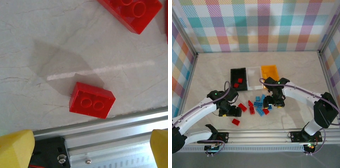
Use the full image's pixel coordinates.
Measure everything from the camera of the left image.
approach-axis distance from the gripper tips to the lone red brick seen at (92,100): 2.7 in
